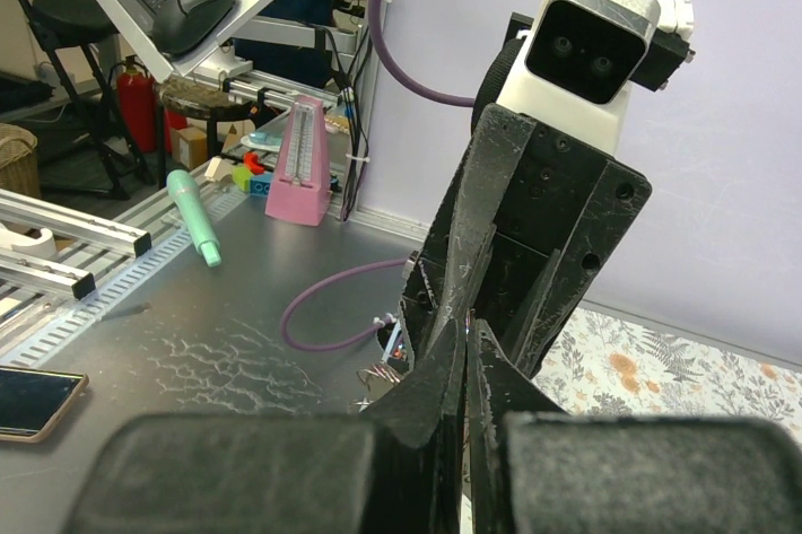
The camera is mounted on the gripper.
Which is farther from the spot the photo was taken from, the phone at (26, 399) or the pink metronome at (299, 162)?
pink metronome
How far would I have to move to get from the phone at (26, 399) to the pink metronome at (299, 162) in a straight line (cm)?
47.5
